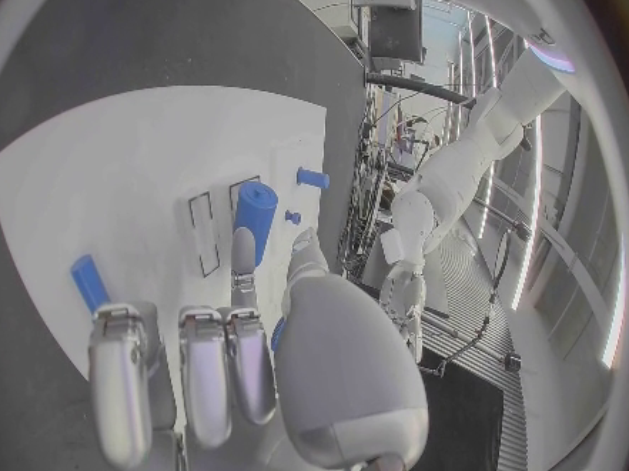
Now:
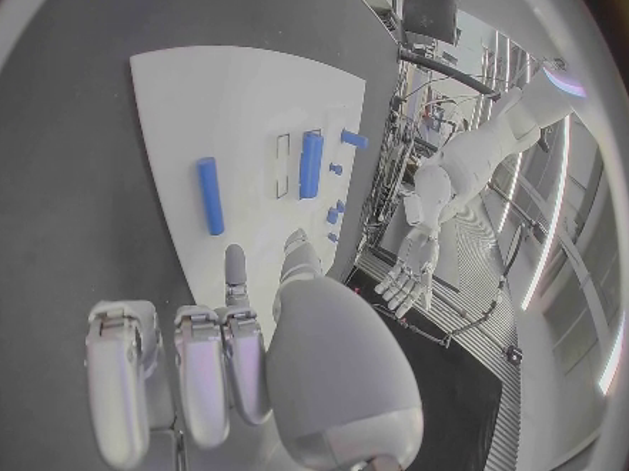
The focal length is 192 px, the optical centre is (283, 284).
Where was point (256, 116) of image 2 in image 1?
[153, 180]
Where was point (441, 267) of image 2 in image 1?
[429, 298]
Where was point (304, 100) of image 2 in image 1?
[232, 142]
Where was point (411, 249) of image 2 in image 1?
[394, 289]
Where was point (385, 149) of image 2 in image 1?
[358, 180]
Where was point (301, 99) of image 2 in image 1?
[228, 141]
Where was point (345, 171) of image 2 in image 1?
[306, 217]
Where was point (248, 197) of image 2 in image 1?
[161, 286]
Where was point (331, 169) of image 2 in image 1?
[287, 218]
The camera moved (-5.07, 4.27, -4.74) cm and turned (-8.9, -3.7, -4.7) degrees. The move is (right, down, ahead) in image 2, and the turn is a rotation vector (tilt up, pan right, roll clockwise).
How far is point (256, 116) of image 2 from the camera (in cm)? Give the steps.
In image 1: (153, 180)
Lens distortion: too large to triangulate
Depth ≈ 14.8 cm
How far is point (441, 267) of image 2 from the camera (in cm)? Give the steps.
In image 1: (429, 298)
Lens distortion: too large to triangulate
Depth ≈ 64.1 cm
